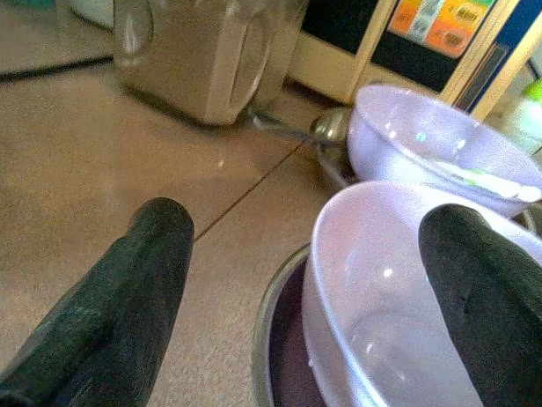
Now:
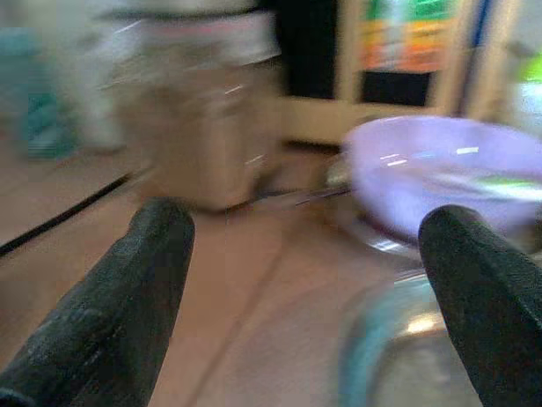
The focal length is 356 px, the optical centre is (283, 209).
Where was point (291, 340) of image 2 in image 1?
[251, 267]
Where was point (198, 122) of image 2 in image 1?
[213, 19]
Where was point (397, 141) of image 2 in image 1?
[400, 112]
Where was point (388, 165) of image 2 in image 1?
[385, 132]
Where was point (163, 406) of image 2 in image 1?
hidden
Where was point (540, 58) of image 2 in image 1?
out of view
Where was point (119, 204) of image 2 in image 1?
[96, 83]
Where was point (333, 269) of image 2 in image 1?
[305, 214]
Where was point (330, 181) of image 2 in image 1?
[325, 129]
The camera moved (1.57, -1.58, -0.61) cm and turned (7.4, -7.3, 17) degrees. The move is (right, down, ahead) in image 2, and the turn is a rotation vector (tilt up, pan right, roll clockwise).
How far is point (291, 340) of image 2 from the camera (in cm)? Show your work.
Same point in image 1: (251, 267)
Lens distortion: small
With the camera's turn undone = (251, 267) rotated by (-7.4, 7.3, -17) degrees = (321, 315)
Parallax in x = 321 - 291 = 30 px
Pixels from centre = 321 - 283 = 38 px
Depth = (focal length · move right - pixels from centre · move ahead) / parallax = (356 · 1.57 - 38 · (-0.61)) / 30 = (558.92 - (-23.18)) / 30 = 582.1 / 30 = 19.4 cm
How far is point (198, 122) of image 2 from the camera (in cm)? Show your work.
Same point in image 1: (213, 19)
Lens distortion: small
With the camera's turn undone = (213, 19) rotated by (-7.4, 7.3, -17) degrees = (219, 97)
Parallax in y = 97 - 122 = -25 px
Pixels from centre = 97 - 209 = -112 px
Depth = (focal length · move down - pixels from centre · move ahead) / parallax = (356 · (-1.58) - (-112) · (-0.61)) / (-25) = (-562.48 - 68.32) / (-25) = -630.8 / (-25) = 25.2 cm
